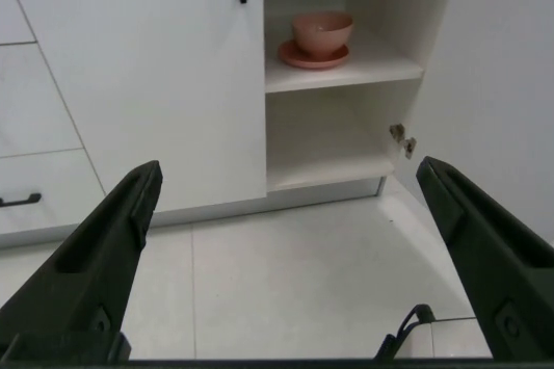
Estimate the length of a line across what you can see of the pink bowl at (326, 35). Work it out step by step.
Real size ≈ 12.5 cm
Edge pixels: (294, 35), (349, 35)
Apparent size = 349 - 294 = 55 px
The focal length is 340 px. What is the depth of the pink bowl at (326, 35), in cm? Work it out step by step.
Distance = focal length * real size / apparent size = 340 * 12.5 / 55 = 77.3 cm
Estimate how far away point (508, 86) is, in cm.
59.7
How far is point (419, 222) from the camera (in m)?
0.97
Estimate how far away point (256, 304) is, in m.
0.79
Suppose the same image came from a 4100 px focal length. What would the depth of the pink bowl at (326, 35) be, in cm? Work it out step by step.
Distance = focal length * real size / apparent size = 4100 * 12.5 / 55 = 931.8 cm
